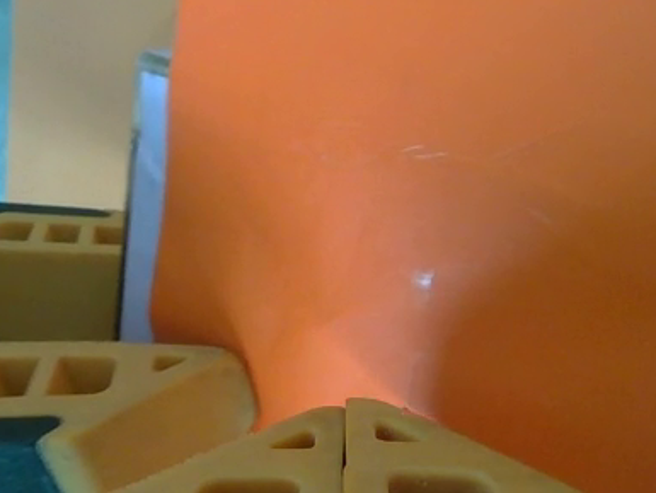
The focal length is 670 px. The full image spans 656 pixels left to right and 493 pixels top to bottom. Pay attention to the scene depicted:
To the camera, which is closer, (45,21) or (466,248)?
(466,248)

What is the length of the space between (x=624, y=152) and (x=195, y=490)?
58mm

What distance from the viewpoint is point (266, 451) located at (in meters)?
0.079

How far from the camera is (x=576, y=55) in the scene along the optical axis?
0.241ft

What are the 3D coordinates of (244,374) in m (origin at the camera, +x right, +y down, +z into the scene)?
(-0.016, 0.024, 0.129)

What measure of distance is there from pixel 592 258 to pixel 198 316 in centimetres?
8.1

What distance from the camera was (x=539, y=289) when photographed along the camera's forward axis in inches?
3.24

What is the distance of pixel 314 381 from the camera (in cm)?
11.4

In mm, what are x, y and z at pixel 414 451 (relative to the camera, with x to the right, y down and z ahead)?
(10, 23, 78)

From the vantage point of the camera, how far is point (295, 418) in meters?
0.088

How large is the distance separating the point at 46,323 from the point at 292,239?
84 mm

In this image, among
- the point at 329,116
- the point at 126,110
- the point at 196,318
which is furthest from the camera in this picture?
the point at 126,110

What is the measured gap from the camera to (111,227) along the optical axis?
6.54 inches

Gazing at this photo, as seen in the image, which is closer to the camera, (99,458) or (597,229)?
(597,229)

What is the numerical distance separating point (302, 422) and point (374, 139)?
0.129 ft

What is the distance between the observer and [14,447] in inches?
3.88

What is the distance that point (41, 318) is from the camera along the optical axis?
0.163m

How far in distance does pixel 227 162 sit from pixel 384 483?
2.54 inches

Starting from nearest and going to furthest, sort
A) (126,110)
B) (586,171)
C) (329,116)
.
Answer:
(586,171) → (329,116) → (126,110)

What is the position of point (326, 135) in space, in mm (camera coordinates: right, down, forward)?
(0, -17, 100)

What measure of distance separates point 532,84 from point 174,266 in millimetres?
82

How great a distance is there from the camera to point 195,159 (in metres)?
0.123

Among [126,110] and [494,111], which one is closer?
[494,111]
